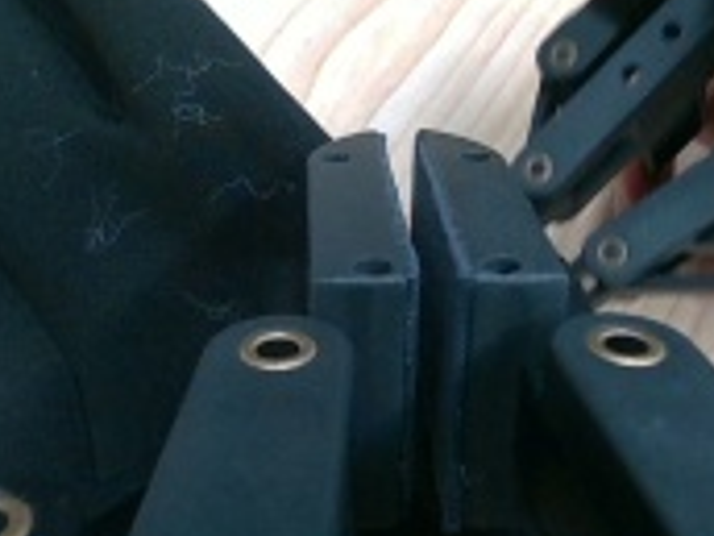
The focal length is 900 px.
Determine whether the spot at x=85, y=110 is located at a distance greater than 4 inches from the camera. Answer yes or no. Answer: yes
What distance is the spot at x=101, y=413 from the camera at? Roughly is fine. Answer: ~7 inches
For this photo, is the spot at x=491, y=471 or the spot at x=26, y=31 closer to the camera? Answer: the spot at x=491, y=471
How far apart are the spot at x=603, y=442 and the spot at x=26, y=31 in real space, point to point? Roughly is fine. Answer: ~7 inches
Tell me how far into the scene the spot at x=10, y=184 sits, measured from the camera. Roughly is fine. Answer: ~7 inches
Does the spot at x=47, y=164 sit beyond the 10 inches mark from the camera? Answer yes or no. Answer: no
